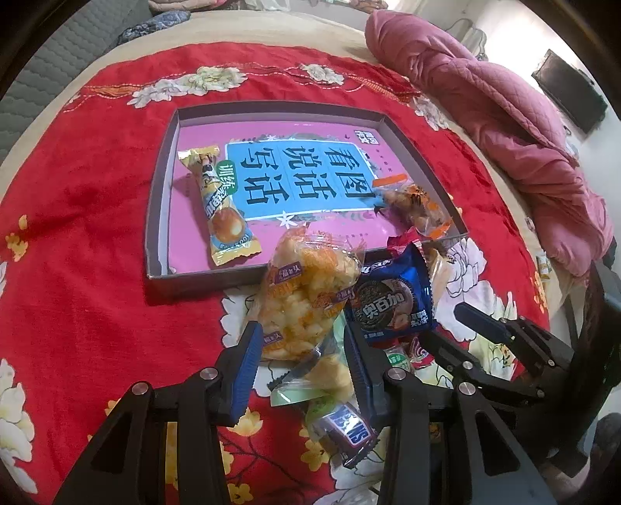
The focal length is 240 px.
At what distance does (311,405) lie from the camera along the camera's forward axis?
0.125 m

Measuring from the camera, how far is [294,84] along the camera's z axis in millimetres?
319

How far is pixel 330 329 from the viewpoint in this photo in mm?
144

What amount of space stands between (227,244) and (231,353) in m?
0.103

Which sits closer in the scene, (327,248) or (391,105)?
(327,248)

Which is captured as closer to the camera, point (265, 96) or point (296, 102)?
point (296, 102)

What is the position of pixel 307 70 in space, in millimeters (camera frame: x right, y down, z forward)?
(5, -384, 354)

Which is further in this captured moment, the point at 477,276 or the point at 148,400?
the point at 477,276

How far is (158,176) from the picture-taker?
0.167 meters

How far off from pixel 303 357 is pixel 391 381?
0.087 m

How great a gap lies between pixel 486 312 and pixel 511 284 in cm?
9.8

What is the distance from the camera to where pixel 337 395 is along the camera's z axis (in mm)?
121

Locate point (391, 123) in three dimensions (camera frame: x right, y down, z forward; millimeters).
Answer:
(128, -211, 293)

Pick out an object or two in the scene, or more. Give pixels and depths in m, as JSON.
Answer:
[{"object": "box", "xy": [155, 218], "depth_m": 0.157}]

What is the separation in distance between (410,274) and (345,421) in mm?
106

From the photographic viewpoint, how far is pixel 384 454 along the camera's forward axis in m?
0.132

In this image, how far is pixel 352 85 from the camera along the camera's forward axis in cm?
37.7

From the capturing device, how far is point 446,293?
0.213 m
